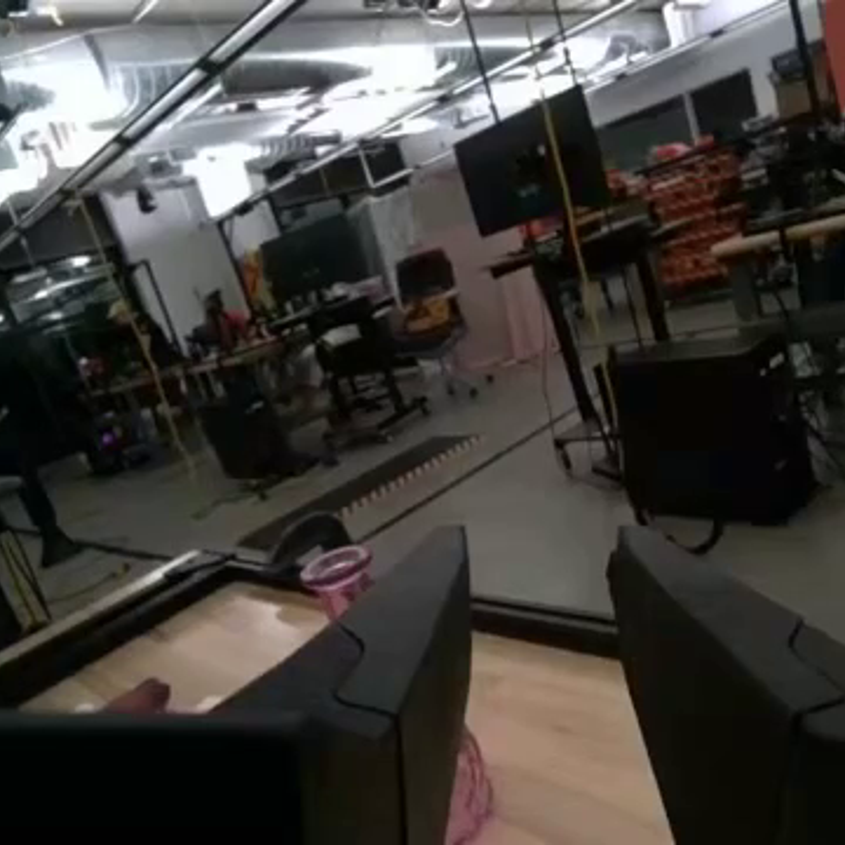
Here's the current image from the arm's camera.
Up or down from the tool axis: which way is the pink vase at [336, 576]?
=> Down.
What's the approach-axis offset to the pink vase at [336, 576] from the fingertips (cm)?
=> 20.1 cm.
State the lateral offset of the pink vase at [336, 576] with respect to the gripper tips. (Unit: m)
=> 0.073 m to the left.
